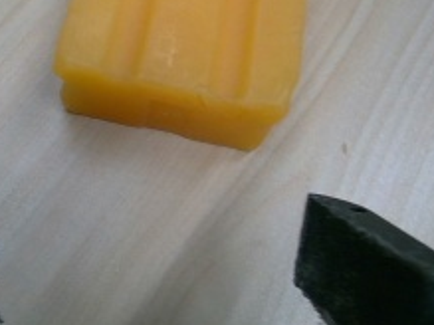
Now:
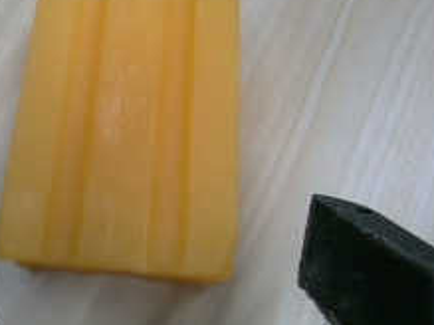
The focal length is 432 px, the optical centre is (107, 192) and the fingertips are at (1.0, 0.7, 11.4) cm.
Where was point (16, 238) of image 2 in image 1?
[78, 49]
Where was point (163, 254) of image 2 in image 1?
[223, 85]
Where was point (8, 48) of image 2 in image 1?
out of view
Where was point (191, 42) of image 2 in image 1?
out of view
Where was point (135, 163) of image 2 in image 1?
out of view
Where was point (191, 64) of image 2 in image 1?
out of view
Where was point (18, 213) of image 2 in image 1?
[83, 27]
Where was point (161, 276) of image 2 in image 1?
[217, 111]
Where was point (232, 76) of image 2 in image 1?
out of view
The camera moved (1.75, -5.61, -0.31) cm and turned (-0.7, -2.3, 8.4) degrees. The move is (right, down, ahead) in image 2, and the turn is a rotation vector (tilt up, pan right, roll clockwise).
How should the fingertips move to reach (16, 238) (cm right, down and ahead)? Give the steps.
Same point in image 1: (78, 49)
Lens distortion: small
Corrected for the turn = (78, 49) rotated by (0.7, 2.3, -8.4) degrees = (74, 48)
Disparity in y = 48 - 238 = -190 px
Pixels from centre = 48 - 192 = -144 px
Depth = (focal length · move down - pixels from centre · move ahead) / disparity = (432 · (-5.61) - (-144) · (-0.31)) / (-190) = (-2423.52 - 44.64) / (-190) = -2468.16 / (-190) = 13.0 cm
Right of the camera = (x - centre x) · depth / focal length = (16 - 107) · 13.0 / 432 = -2.7 cm
Down from the camera = (y - centre y) · depth / focal length = (238 - 192) · 13.0 / 432 = 1.4 cm
Offset = (right, down, depth) - fingertips = (-2.7, 1.4, 13.0) - (1.0, 0.7, 11.4) = (-3.7, 0.7, 1.6) cm
Between the fingers? maybe
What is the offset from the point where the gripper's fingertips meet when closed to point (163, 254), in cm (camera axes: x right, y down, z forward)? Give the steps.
Same point in image 1: (223, 85)
Lens distortion: small
Corrected for the turn = (223, 85) rotated by (0.7, 2.3, -8.4) degrees = (225, 61)
Disparity in y = 61 - 254 = -193 px
Pixels from centre = 61 - 192 = -131 px
Depth = (focal length · move down - pixels from centre · move ahead) / disparity = (432 · (-5.61) - (-131) · (-0.31)) / (-193) = (-2423.52 - 40.61) / (-193) = -2464.13 / (-193) = 12.8 cm
Right of the camera = (x - centre x) · depth / focal length = (163 - 107) · 12.8 / 432 = 1.7 cm
Down from the camera = (y - centre y) · depth / focal length = (254 - 192) · 12.8 / 432 = 1.8 cm
Offset = (right, down, depth) - fingertips = (1.7, 1.8, 12.8) - (1.0, 0.7, 11.4) = (0.7, 1.1, 1.4) cm
Between the fingers? maybe
